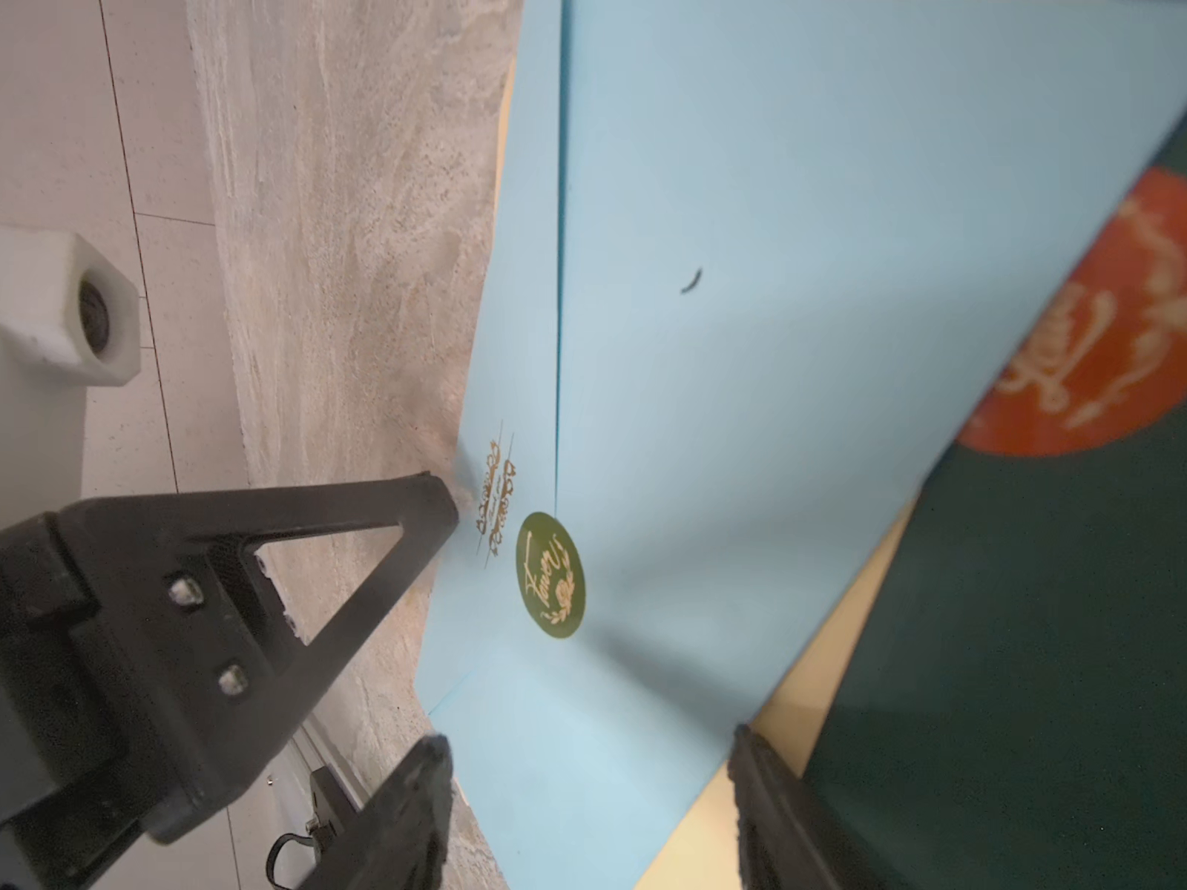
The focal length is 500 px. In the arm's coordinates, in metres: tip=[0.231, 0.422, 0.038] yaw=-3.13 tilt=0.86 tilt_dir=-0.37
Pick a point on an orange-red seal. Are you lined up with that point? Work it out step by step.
Orange-red seal: at (1106, 323)
Going straight down, the gripper lands at: (668, 702)
Error right in the image ~ 0.059 m
Error up in the image ~ 0.073 m
Image right, in the arm's axes = (cos(yaw), sin(yaw)) = (cos(-3.13), sin(-3.13)) = (-1.000, -0.012)
Image up, in the arm's axes = (-sin(yaw), cos(yaw)) = (0.012, -1.000)
Move = error right * image right + error up * image up = 0.059 * (-1.000, -0.012) + 0.073 * (0.012, -1.000) = (-0.058, -0.074) m
New position = tip + move = (0.231, 0.422) + (-0.058, -0.074) = (0.173, 0.348) m
Length of the move = sqrt((-0.058)**2 + (-0.074)**2) = 0.094 m
Lined up (within 0.02 m)? 0.094 >= 0.02, so no
